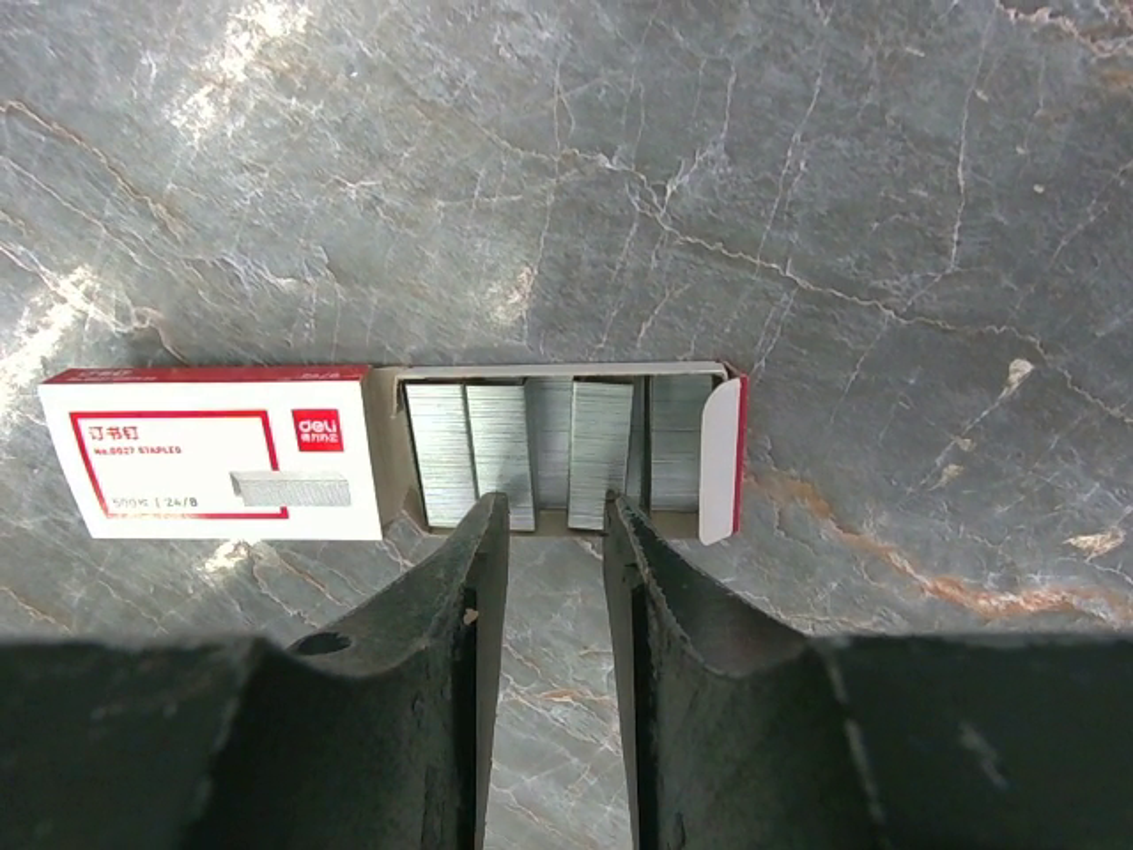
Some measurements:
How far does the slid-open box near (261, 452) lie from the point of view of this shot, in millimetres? Somewhere near 148 millimetres.
